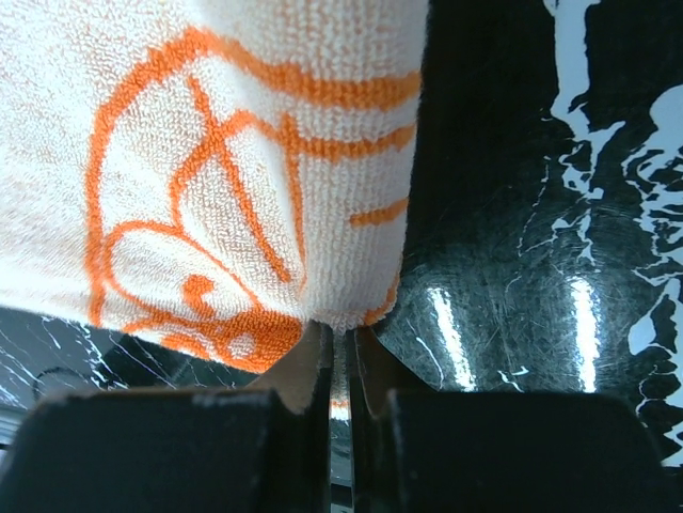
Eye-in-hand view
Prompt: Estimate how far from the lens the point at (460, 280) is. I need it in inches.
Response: About 5.1 inches

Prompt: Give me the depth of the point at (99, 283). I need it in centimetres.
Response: About 16.2 centimetres

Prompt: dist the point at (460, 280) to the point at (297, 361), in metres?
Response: About 0.061 metres

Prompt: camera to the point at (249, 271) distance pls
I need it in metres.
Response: About 0.128 metres

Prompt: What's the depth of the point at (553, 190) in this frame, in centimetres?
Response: About 10.2 centimetres

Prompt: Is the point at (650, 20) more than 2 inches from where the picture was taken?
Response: Yep

